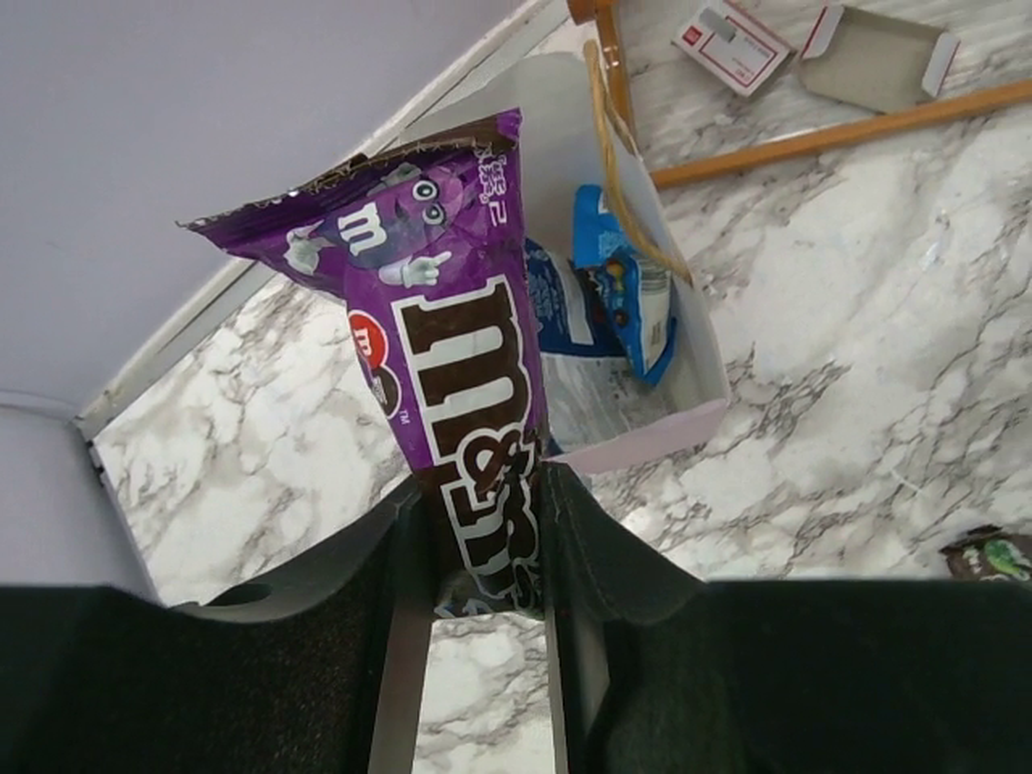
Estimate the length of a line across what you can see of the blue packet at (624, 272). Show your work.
True span ≈ 11.2 cm
Endpoints: (578, 190), (671, 356)
Span in the image = √((671 − 578)² + (356 − 190)²) = 190 px
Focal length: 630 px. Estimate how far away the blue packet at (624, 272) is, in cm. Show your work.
Distance = focal length × true span ÷ span in the image = 630 × 11.2 ÷ 190 = 37.1 cm
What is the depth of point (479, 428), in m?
0.121
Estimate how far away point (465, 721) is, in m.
0.444
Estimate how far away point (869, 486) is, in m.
0.378
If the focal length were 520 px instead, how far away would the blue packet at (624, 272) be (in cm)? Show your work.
Distance = focal length × true span ÷ span in the image = 520 × 11.2 ÷ 190 = 30.7 cm
